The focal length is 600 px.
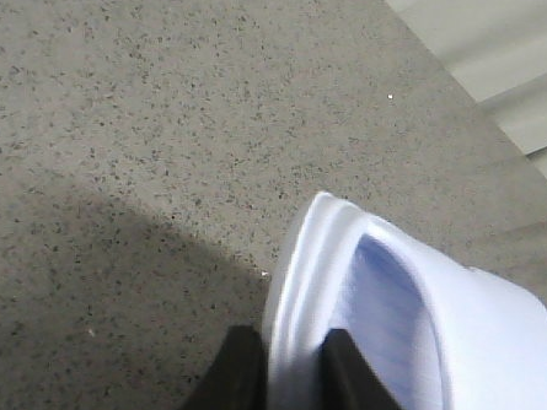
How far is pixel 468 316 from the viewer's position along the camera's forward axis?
130 millimetres

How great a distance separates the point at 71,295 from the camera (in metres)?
0.241

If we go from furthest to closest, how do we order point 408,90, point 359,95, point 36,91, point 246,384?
point 408,90 → point 359,95 → point 36,91 → point 246,384

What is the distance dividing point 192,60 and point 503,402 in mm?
256

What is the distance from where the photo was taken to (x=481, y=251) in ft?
1.785

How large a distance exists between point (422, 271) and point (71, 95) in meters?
0.193

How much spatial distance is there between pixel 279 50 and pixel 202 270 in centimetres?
17.3

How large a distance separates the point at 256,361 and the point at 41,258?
0.538 feet

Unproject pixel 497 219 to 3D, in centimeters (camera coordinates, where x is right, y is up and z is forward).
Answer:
(22.1, -1.4, 59.3)

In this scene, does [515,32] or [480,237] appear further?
[515,32]

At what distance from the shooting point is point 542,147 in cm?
71.5

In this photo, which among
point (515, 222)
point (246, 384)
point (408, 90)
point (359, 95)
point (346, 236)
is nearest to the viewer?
point (246, 384)

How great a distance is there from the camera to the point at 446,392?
11.7cm

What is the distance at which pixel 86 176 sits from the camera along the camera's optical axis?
10.30 inches

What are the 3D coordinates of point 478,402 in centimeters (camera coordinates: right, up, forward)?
(4.0, -3.9, 11.9)

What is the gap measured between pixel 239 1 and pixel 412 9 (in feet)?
0.802

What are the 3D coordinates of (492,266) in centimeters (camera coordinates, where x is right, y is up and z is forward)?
(20.1, -5.7, 55.2)

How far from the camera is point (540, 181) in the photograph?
2.391ft

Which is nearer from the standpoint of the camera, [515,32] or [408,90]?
[408,90]

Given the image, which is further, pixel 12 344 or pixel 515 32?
pixel 515 32

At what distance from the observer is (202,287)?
11.37 inches

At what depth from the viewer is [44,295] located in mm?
234

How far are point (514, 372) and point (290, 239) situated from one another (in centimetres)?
5.9
